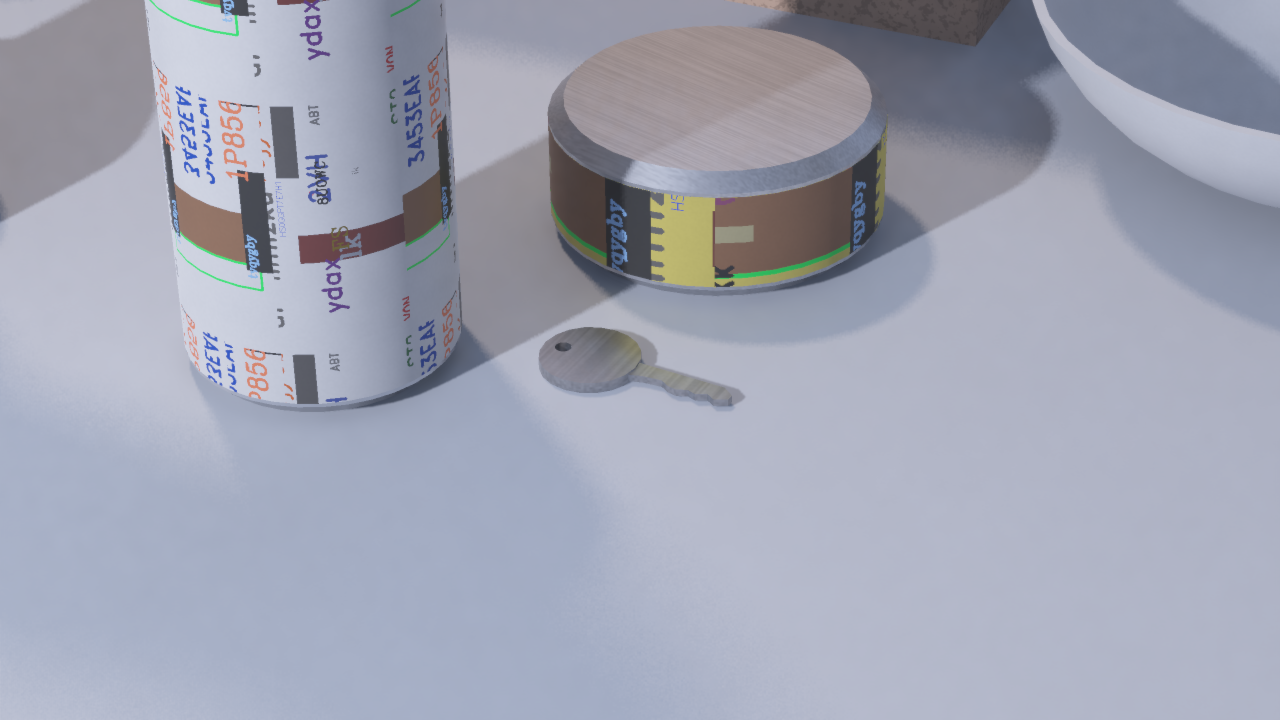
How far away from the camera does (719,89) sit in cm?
72.8

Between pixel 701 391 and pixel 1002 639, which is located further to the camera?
pixel 701 391

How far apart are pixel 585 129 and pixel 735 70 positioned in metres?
0.048

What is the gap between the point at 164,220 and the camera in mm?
746

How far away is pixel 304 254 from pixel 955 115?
0.220m

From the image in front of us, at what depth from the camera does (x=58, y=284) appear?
720 mm

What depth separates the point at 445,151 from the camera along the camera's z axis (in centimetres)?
65.8

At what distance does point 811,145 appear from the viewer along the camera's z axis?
703 mm

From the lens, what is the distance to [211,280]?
65.6 centimetres

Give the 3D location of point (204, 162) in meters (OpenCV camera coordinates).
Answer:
(-0.096, -0.043, 0.638)

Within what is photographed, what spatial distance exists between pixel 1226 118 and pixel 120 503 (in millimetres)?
318

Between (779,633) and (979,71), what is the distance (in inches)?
10.14

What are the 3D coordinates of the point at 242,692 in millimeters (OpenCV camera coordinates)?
(-80, 67, 588)

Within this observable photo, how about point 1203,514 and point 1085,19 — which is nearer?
point 1203,514

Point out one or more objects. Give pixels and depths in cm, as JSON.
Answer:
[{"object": "can", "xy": [717, 159], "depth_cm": 69.8}]

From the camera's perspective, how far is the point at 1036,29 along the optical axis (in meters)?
0.831

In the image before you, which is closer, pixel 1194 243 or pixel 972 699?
pixel 972 699

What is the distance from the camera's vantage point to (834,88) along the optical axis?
0.727 m
